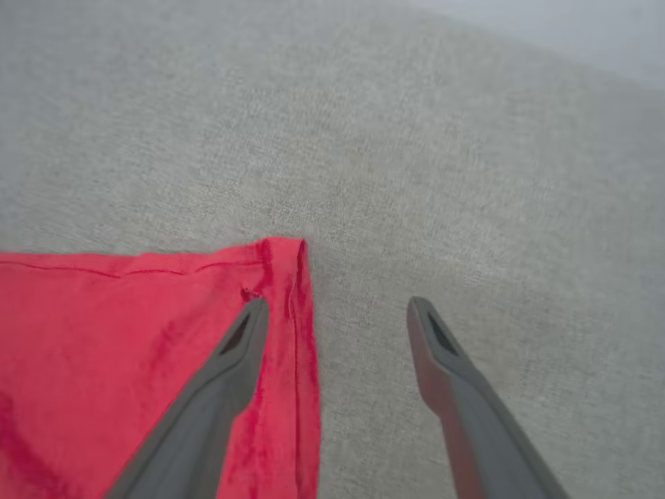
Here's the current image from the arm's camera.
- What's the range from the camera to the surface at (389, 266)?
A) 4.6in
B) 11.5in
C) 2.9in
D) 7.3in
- D)
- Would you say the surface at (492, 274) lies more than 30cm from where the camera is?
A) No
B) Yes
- A)
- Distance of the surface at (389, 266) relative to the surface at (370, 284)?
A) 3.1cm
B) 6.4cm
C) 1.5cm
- C)
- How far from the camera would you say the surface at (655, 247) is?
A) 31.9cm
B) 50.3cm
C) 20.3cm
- C)
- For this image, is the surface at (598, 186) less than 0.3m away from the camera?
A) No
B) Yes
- B)
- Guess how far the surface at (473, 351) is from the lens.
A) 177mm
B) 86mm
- A)
